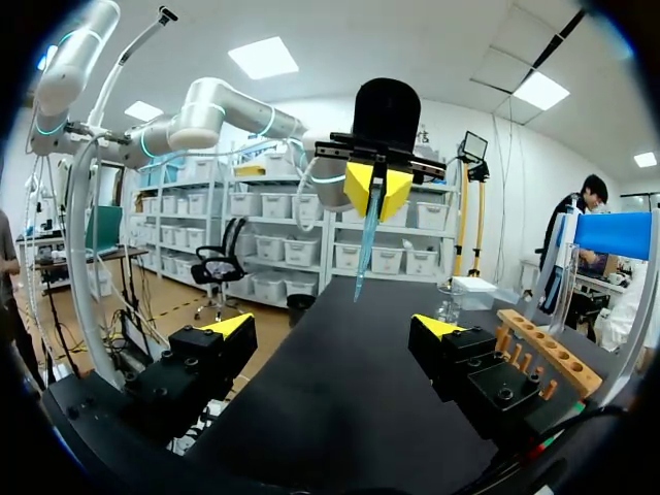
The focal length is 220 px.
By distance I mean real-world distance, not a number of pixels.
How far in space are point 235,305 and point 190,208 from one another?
1.328 m

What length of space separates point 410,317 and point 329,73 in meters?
2.533

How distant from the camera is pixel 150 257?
2587 millimetres

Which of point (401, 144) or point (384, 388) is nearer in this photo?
point (401, 144)

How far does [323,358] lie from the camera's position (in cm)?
29.7

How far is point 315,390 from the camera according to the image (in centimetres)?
22.3

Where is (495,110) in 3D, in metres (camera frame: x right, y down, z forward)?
(2.112, -1.700, 1.864)

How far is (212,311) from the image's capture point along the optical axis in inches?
73.40

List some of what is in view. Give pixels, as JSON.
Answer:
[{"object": "clear glass beaker", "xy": [449, 301]}, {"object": "rack", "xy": [551, 349]}]

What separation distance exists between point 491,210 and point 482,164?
2.407 ft

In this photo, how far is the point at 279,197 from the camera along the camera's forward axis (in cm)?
201.2

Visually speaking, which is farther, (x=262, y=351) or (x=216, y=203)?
(x=216, y=203)

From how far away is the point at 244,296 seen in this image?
2.144m

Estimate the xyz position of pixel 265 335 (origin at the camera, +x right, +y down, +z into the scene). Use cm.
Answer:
(-56.6, 78.4, 161.9)

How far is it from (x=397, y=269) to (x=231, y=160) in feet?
6.783

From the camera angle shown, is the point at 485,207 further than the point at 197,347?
Yes

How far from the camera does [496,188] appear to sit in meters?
2.032

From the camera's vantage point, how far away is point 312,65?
1773 mm
